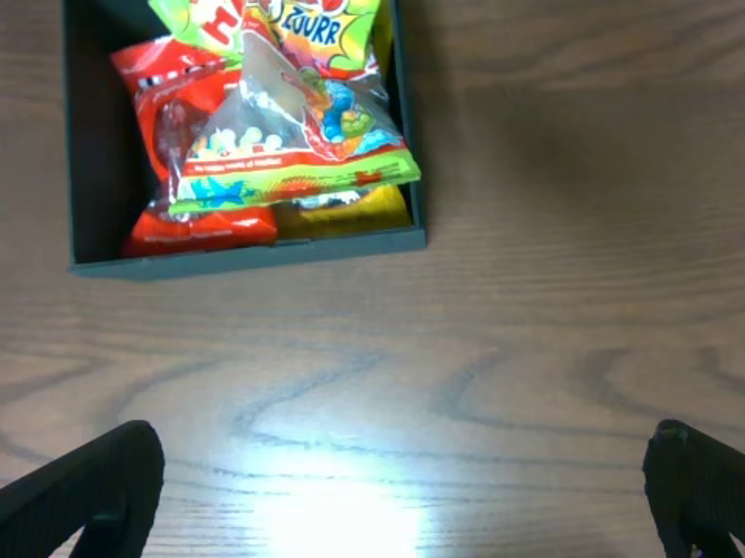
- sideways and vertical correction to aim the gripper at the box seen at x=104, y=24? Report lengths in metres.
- Approximately 0.194 m left and 0.086 m up.
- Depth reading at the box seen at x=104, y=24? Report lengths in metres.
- Estimated at 0.325 m.
